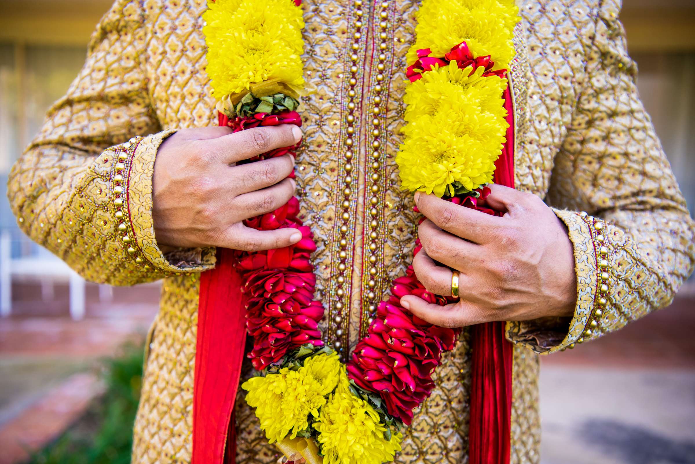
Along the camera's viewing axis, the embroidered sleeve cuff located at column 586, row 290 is 49 centimetres out.
